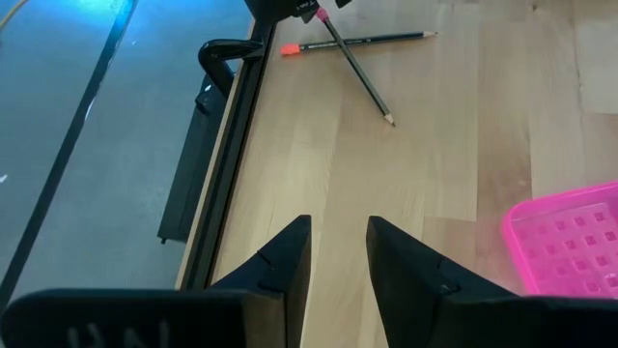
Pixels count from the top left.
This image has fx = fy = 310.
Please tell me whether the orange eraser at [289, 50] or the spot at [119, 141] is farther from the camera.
the spot at [119, 141]
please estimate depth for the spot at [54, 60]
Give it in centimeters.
166.7 centimeters
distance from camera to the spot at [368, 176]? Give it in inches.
12.4 inches
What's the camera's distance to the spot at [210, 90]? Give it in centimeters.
80.3 centimeters
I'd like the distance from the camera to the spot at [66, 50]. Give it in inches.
66.2 inches
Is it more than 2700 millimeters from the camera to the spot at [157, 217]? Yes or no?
no
